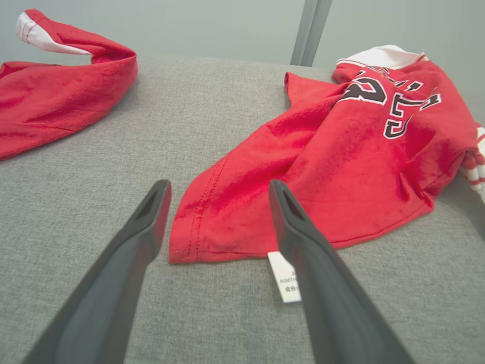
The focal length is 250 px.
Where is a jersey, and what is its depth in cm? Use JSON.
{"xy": [318, 167], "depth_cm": 18.4}
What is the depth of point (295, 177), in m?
0.180
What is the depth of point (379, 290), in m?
0.148
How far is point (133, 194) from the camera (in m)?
0.186
